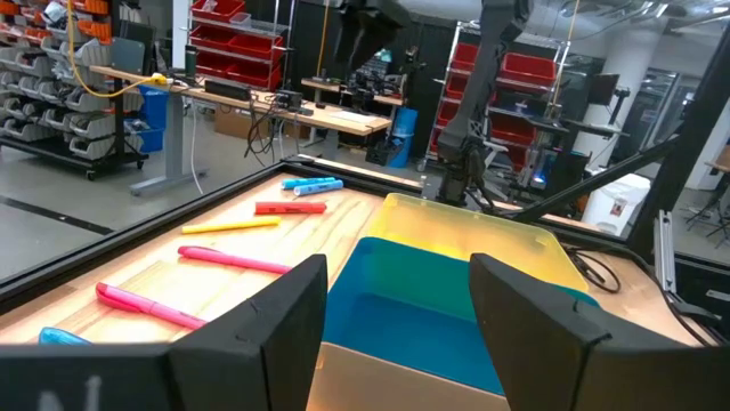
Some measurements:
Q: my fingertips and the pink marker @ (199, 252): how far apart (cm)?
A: 38.7cm.
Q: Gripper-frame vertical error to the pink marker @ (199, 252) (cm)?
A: 14.1cm down.
